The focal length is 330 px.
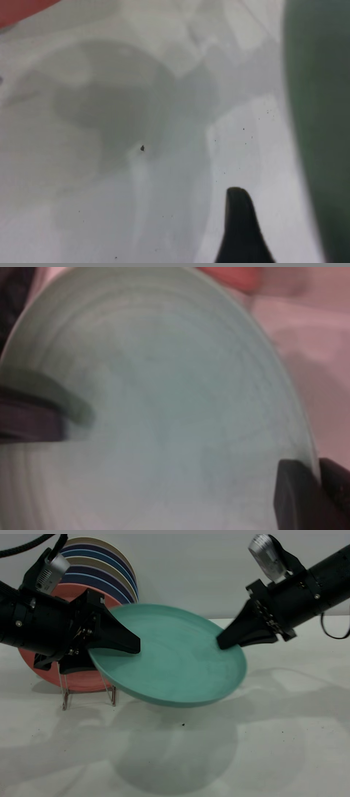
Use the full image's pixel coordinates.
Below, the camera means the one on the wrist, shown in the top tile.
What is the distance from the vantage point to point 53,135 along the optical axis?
8.79 inches

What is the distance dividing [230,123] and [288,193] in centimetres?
14.2

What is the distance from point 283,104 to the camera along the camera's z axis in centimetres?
45.5

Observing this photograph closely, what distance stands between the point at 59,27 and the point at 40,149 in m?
0.086

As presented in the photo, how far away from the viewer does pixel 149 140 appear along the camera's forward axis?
28.1cm

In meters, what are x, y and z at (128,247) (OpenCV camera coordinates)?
(-0.038, 0.085, 0.254)

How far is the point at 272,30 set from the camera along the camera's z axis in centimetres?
45.4

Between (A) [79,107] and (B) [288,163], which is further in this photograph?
(B) [288,163]

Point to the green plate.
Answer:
(323,109)

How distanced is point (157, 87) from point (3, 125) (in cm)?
13.1

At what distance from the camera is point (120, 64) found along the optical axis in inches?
10.60

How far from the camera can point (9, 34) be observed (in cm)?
21.1

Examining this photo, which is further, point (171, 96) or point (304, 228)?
point (304, 228)

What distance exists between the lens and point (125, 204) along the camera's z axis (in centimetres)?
25.7

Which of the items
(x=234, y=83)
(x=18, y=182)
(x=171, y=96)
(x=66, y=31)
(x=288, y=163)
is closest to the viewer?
(x=18, y=182)

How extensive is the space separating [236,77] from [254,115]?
0.172ft

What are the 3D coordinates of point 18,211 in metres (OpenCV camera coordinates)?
(-0.096, 0.046, 0.203)

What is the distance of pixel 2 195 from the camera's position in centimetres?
19.8
